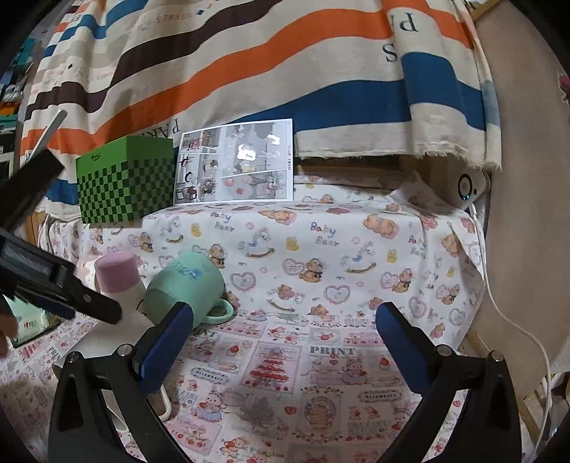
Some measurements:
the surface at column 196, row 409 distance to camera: 146mm
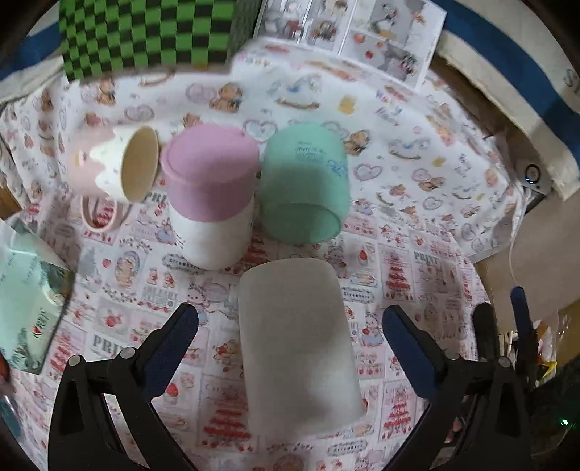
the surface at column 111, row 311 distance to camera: 151mm
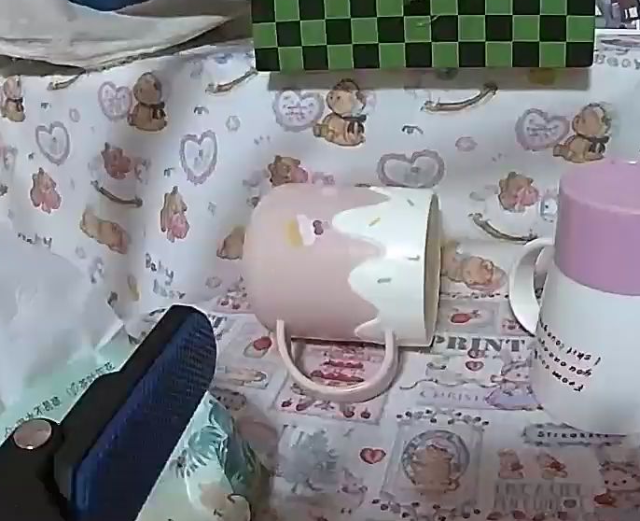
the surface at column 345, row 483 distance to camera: 231mm
